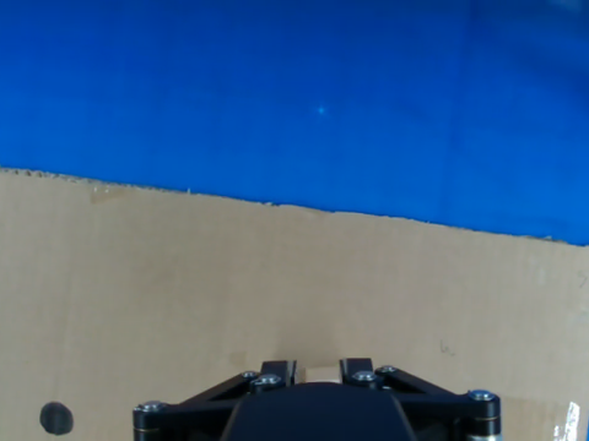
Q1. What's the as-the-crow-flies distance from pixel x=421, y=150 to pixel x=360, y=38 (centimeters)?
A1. Looks like 8.3 centimeters.

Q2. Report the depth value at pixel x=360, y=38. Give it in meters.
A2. 0.360 meters, roughly.

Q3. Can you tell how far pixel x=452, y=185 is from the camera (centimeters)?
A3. About 35.7 centimeters from the camera.

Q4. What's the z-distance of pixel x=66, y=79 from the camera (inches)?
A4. It's roughly 14.2 inches from the lens.

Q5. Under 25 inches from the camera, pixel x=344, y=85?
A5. Yes

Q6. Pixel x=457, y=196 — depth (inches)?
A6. The depth is 14.0 inches.

